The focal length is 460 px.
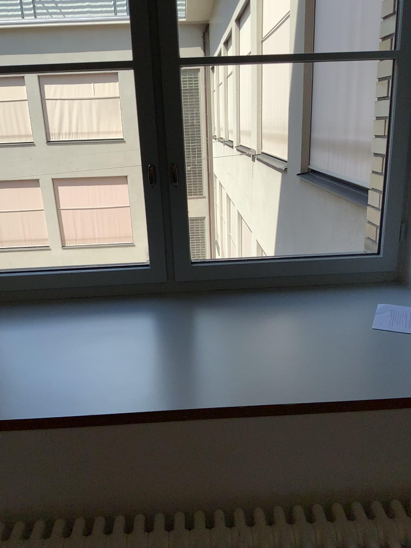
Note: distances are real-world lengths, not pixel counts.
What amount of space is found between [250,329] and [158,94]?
0.83 m

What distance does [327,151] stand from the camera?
13.2 ft

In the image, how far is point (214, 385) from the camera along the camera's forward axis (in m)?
1.10

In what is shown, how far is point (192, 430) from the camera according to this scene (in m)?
1.05

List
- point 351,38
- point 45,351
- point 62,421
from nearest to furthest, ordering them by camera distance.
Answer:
point 62,421 → point 45,351 → point 351,38

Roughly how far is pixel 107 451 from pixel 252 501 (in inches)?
14.9

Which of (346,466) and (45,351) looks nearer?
(346,466)

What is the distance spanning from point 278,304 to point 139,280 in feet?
1.74

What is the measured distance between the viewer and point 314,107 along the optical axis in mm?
4137

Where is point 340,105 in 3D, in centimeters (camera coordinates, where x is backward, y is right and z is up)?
(-391, 117, 140)

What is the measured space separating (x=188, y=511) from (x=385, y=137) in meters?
1.51

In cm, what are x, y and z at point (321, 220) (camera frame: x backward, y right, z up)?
(-391, 100, 41)

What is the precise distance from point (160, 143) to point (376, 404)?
1048 mm

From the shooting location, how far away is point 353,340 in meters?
1.31

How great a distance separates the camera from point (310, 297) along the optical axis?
1642 millimetres

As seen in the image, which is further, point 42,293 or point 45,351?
point 42,293

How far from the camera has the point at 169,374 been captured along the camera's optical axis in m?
1.16

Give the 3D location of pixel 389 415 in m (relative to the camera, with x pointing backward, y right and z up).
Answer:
(-1.06, 0.43, -0.34)

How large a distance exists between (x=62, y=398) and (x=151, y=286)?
27.6 inches

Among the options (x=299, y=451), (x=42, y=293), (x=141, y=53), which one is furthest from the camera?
(x=42, y=293)

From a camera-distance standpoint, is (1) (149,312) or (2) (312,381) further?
(1) (149,312)

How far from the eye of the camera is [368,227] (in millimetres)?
1988

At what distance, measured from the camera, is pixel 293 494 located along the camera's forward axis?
3.65ft
